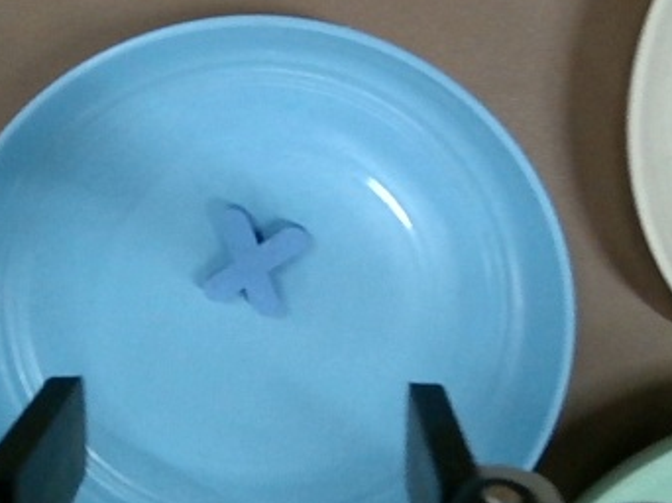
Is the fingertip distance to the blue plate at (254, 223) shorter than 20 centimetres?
yes
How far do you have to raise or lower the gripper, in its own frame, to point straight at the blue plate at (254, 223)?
3.0 centimetres up
